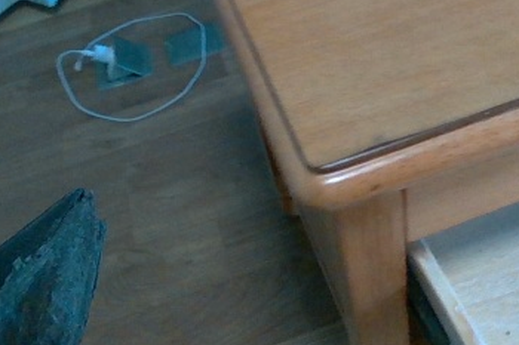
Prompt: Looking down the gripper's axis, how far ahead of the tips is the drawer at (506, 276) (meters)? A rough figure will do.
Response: about 0.23 meters

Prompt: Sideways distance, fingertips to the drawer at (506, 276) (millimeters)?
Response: 161 millimeters to the right

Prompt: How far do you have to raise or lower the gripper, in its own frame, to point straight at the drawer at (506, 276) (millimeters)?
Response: 269 millimeters down

